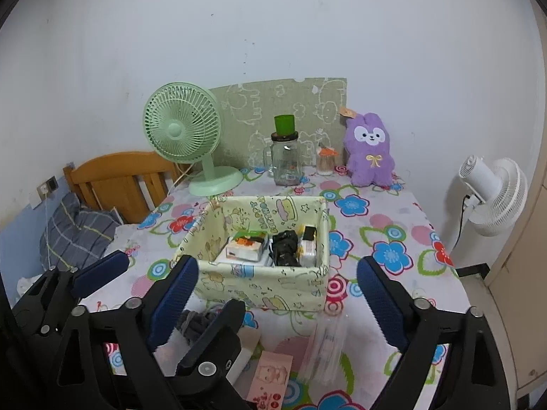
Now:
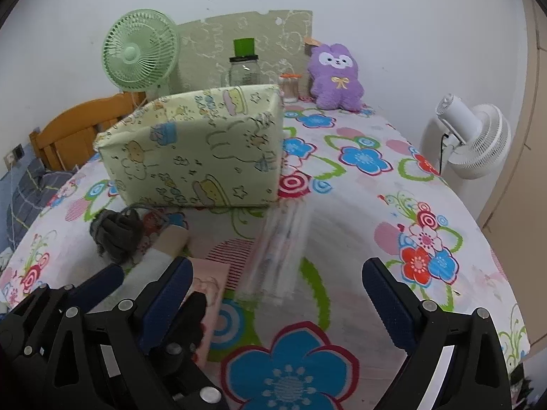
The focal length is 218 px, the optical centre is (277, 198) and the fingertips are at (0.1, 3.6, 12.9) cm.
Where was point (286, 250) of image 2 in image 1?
[331, 351]
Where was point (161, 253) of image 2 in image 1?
[244, 349]
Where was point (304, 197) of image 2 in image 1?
[343, 302]
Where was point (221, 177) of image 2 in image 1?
[285, 297]
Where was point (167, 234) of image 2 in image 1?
[244, 334]
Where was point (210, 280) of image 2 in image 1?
[280, 367]
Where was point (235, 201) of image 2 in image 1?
[293, 308]
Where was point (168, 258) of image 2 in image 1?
[249, 352]
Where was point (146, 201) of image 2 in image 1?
[221, 302]
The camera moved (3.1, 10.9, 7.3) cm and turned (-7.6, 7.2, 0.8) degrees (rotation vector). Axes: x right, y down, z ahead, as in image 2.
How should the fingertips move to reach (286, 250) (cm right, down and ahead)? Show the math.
Match in image 1: (331, 351)
Lens distortion: too large to triangulate
Depth by eye ≈ 17.9 cm
Right of the camera = (x − centre x) × depth ÷ focal length = (286 − 277) × 17.9 ÷ 218 = 0.7 cm
Down from the camera = (y − centre y) × depth ÷ focal length = (250 − 198) × 17.9 ÷ 218 = 4.3 cm
Offset = (right, down, depth) − fingertips = (0.7, 4.3, 17.9) − (0.1, 3.6, 12.9) = (0.6, 0.7, 5.0) cm
Would the fingertips close on that exact spot? no
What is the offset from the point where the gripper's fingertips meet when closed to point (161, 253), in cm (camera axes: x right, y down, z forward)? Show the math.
Match in image 1: (244, 349)
Lens distortion: too large to triangulate
Depth by eye ≈ 16.3 cm
Right of the camera ≈ -9.8 cm
Down from the camera ≈ 4.6 cm
Offset = (right, down, depth) − fingertips = (-9.8, 4.6, 16.3) − (0.1, 3.6, 12.9) = (-9.9, 1.0, 3.4) cm
Would the fingertips close on that exact spot? no
